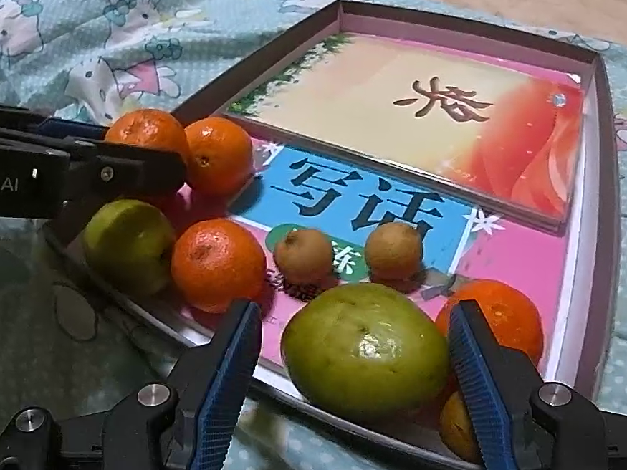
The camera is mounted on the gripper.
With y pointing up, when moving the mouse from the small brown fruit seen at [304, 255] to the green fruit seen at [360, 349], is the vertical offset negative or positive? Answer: Negative
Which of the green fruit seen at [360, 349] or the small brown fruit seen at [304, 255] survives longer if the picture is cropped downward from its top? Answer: The green fruit
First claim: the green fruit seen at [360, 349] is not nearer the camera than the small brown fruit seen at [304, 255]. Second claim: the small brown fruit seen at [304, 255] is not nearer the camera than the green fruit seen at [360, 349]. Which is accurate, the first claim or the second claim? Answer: The second claim
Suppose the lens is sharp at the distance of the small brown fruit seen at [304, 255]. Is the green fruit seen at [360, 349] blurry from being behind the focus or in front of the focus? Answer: In front of the focus
